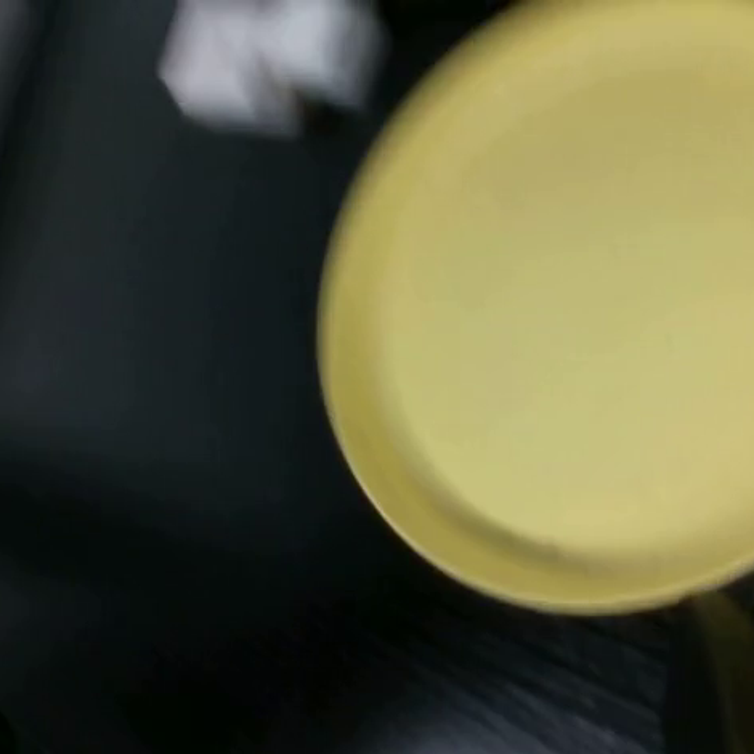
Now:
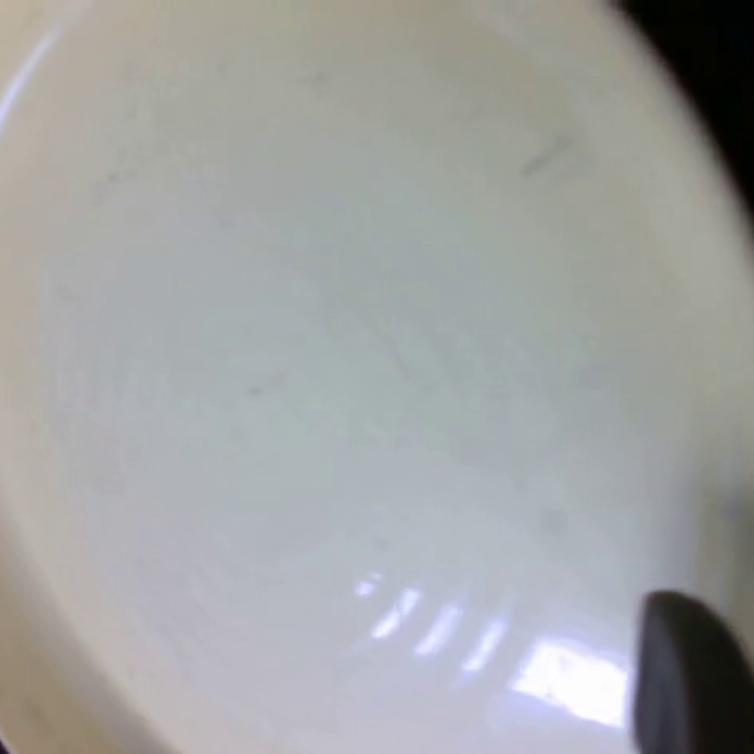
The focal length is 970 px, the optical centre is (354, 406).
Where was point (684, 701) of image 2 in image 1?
on the gripper
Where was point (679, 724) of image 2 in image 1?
on the gripper
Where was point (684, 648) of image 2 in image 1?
on the gripper
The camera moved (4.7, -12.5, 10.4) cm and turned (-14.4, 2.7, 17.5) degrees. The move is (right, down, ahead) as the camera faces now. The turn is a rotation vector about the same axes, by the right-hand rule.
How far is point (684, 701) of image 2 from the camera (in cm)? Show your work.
In image 1: it moves with the camera, so can't triangulate
Estimated depth ~ 9.0 cm
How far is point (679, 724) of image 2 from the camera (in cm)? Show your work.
In image 1: it moves with the camera, so can't triangulate
Estimated depth ~ 8.8 cm
